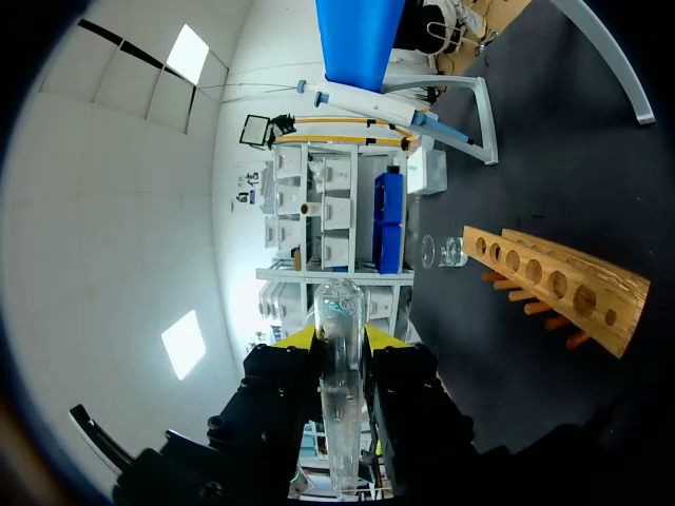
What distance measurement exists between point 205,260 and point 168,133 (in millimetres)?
1525

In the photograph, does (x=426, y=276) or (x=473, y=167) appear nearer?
(x=473, y=167)

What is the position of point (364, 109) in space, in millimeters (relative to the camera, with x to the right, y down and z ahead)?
(26, -159, 222)

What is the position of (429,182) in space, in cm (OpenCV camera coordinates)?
(20.3, -14.7, 47.2)

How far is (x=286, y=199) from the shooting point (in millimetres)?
1863

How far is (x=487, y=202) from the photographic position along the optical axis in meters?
0.31

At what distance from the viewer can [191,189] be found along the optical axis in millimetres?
1940

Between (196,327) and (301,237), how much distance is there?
1622 millimetres

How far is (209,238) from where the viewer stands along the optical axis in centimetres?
238.1

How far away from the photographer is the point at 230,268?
2.52m

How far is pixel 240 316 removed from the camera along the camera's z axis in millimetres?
2647

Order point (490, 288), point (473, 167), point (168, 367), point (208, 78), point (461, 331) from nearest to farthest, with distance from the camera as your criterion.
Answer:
point (490, 288), point (473, 167), point (461, 331), point (168, 367), point (208, 78)

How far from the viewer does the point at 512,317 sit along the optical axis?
0.24 meters

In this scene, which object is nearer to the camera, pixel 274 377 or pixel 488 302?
pixel 274 377

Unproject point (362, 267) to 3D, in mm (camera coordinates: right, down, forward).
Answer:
(205, 209, 2239)

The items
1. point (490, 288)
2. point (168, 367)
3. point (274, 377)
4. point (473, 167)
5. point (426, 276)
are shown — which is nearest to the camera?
point (274, 377)

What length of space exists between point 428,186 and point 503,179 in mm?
220

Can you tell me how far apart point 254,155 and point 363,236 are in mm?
1543

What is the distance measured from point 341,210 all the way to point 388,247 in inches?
19.54

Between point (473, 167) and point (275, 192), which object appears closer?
point (473, 167)

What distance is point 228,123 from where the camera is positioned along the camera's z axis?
2.18 metres

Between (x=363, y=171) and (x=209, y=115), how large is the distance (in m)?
1.99

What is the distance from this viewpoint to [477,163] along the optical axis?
0.33m
